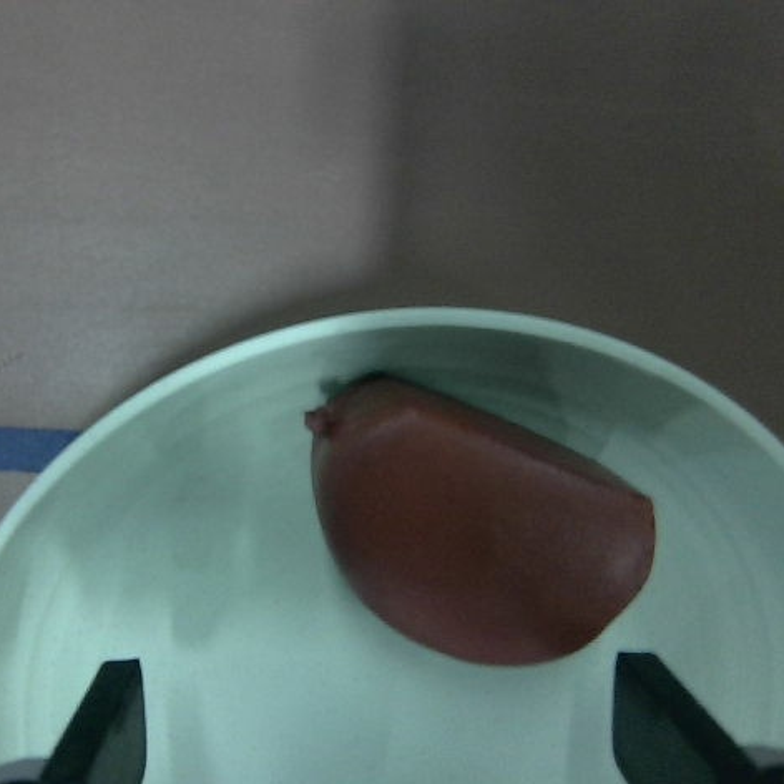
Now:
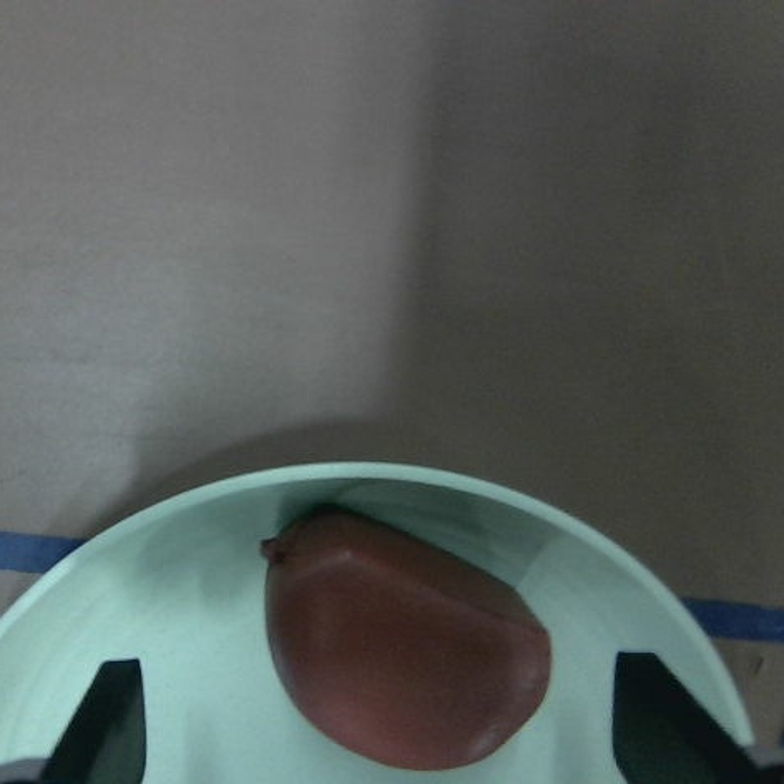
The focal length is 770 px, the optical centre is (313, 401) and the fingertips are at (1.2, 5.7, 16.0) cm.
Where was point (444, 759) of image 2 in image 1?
[533, 651]
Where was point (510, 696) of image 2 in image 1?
[610, 574]
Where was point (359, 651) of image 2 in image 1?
[429, 528]
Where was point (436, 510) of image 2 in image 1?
[501, 373]
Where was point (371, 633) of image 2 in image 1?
[442, 506]
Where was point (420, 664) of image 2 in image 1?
[503, 540]
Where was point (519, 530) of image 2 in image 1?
[598, 392]
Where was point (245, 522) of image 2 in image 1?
[283, 394]
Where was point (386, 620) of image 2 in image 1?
[459, 490]
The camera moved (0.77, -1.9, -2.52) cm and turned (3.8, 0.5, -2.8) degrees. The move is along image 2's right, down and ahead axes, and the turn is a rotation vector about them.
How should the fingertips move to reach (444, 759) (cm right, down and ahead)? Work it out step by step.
In image 1: (533, 651)
Lens distortion: small
Without the rotation = (533, 651) rotated by (-3.8, -0.5, 2.8) degrees = (517, 719)
Parallax in x = 517 - 444 = 73 px
Pixels from centre = 517 - 313 = 204 px
Depth = (focal length * move right - pixels from centre * move ahead) / parallax = (770 * 0.77 - 204 * (-2.52)) / 73 = (592.9 - (-514.08)) / 73 = 1106.98 / 73 = 15.2 cm
Right of the camera = (x - centre x) * depth / focal length = (444 - 313) * 15.2 / 770 = 2.6 cm
Down from the camera = (y - centre y) * depth / focal length = (759 - 401) * 15.2 / 770 = 7.1 cm
From the fingertips = (right, down, depth) - fingertips = (2.6, 7.1, 15.2) - (1.2, 5.7, 16.0) = (1.4, 1.4, -0.8) cm
Between the fingers? maybe
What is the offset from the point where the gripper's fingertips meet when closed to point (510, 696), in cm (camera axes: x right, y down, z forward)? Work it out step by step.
In image 1: (610, 574)
Lens distortion: small
Without the rotation = (610, 574) rotated by (-3.8, -0.5, 2.8) degrees = (597, 642)
Parallax in x = 597 - 510 = 87 px
Pixels from centre = 597 - 313 = 284 px
Depth = (focal length * move right - pixels from centre * move ahead) / parallax = (770 * 0.77 - 284 * (-2.52)) / 87 = (592.9 - (-715.68)) / 87 = 1308.58 / 87 = 15.0 cm
Right of the camera = (x - centre x) * depth / focal length = (510 - 313) * 15.0 / 770 = 3.8 cm
Down from the camera = (y - centre y) * depth / focal length = (696 - 401) * 15.0 / 770 = 5.7 cm
From the fingertips = (right, down, depth) - fingertips = (3.8, 5.7, 15.0) - (1.2, 5.7, 16.0) = (2.6, 0.0, -1.0) cm
Between the fingers? maybe
